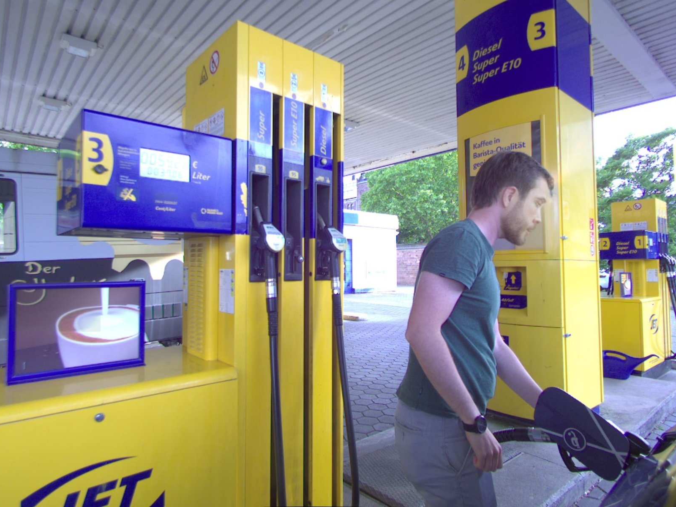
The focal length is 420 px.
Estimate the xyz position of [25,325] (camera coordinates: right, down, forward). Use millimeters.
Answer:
(-3255, 719, 4215)

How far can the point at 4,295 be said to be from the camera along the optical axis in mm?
4107

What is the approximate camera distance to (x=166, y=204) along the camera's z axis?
57.0 inches

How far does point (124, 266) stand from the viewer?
4.71 meters

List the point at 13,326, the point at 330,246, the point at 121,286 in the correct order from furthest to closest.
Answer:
the point at 121,286 → the point at 13,326 → the point at 330,246

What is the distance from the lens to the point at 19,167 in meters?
4.26

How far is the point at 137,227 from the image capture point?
1.32 metres

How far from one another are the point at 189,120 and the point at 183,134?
7 centimetres

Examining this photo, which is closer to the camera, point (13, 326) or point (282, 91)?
point (282, 91)

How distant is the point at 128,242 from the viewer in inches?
190

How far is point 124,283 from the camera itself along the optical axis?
4862 mm

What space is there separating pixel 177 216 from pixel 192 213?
20 centimetres

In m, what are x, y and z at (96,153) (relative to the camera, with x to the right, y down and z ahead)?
(-0.77, -0.31, 1.29)

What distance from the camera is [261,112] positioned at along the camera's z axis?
1723 millimetres

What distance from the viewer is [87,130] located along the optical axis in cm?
126

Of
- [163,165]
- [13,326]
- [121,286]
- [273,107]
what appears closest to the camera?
[163,165]

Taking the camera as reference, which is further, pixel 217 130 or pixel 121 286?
pixel 121 286

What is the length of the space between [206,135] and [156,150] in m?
0.17

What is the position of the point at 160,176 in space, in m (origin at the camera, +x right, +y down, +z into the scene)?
(-0.54, -0.23, 1.25)

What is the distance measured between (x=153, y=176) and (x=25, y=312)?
412 cm

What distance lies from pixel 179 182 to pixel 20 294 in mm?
4112

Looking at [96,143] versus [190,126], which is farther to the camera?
[190,126]

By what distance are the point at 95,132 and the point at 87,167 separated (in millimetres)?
108
